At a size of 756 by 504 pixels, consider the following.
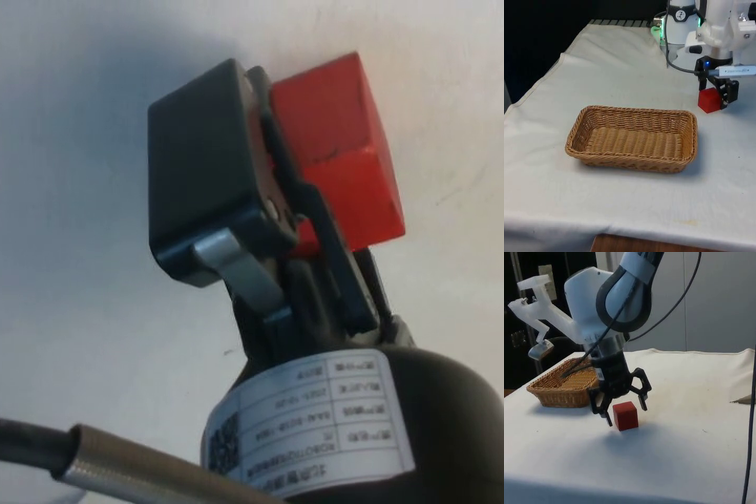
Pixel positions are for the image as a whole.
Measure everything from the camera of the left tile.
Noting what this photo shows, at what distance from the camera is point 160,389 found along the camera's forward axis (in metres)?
0.478

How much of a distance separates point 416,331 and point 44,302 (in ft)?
0.764

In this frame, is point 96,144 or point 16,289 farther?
point 16,289

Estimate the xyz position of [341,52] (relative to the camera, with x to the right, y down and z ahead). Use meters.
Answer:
(0.033, -0.075, 0.243)

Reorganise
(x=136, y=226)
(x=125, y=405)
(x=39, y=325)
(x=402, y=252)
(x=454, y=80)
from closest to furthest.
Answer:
(x=454, y=80) < (x=136, y=226) < (x=402, y=252) < (x=39, y=325) < (x=125, y=405)

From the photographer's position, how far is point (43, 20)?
8.96 inches

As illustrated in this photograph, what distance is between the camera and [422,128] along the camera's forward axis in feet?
0.902

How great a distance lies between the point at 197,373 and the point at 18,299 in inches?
5.63

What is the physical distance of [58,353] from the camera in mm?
429

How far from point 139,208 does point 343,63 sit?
0.128 m

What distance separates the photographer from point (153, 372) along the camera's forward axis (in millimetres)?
455

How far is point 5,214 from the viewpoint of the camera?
31.2 cm

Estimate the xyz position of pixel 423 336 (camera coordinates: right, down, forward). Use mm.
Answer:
(111, 55, 421)

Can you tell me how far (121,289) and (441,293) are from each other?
0.187 meters

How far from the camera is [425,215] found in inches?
12.66

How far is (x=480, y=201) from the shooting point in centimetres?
31.4

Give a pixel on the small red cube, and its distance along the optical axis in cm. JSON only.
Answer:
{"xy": [341, 147], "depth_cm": 20.1}

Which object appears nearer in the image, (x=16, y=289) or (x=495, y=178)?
(x=495, y=178)
